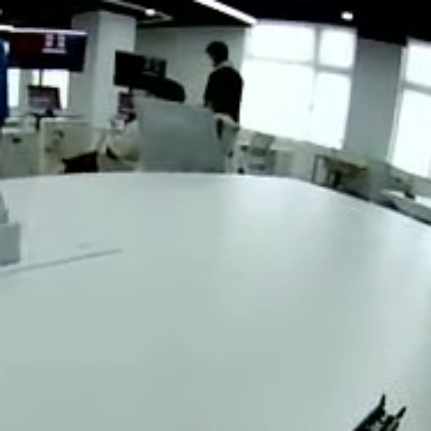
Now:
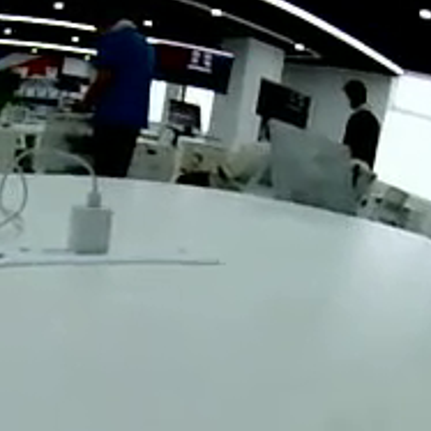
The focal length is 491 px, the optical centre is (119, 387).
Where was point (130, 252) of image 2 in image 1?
[43, 255]
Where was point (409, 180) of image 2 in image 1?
[273, 124]
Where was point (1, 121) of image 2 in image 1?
out of view
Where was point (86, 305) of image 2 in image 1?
[21, 312]
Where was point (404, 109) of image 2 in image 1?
[260, 56]
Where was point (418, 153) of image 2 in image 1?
[279, 97]
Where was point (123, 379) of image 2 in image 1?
[73, 368]
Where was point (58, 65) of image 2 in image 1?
out of view
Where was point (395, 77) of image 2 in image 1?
[248, 27]
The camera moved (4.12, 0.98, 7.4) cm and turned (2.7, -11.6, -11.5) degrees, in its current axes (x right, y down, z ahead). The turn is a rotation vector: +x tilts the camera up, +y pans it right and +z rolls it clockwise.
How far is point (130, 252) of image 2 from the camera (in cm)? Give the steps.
Match in image 1: (43, 255)
Lens distortion: too large to triangulate
Depth by eye ≈ 53.5 cm
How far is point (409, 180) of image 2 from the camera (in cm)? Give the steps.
Match in image 1: (273, 124)
Lens distortion: too large to triangulate
Depth by eye ≈ 494.4 cm
